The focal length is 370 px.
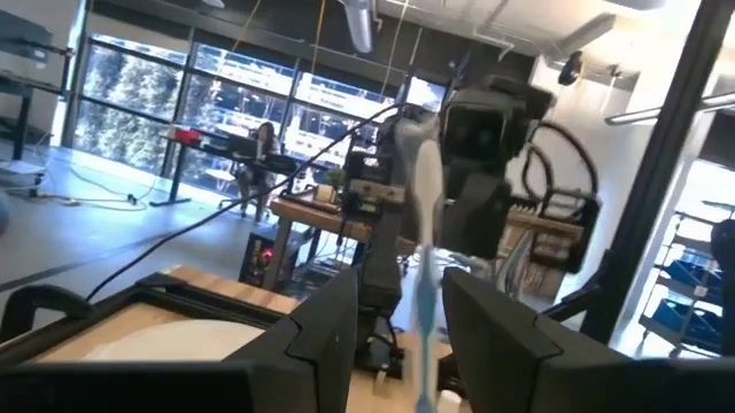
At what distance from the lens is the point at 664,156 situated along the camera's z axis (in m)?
0.535

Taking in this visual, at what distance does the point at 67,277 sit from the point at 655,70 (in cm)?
493.5

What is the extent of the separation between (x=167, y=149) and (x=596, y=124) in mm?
4811

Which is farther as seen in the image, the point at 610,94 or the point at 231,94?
the point at 231,94

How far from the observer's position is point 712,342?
3463 millimetres

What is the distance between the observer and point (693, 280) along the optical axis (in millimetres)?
3551

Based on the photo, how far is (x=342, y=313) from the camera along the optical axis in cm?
7.5

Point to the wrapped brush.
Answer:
(427, 248)

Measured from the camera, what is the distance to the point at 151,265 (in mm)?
2642

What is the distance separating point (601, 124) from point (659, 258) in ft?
4.953

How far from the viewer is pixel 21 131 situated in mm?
3670

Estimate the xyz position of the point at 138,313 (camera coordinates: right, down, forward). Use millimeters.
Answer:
(-358, 161, 569)

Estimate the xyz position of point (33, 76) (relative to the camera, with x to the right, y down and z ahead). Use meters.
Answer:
(-3.127, -1.246, 3.424)

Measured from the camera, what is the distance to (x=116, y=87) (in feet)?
14.711

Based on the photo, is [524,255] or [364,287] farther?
[364,287]

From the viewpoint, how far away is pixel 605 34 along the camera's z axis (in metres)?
3.409

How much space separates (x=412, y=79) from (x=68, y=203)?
365.2 centimetres

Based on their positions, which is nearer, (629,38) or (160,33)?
(629,38)
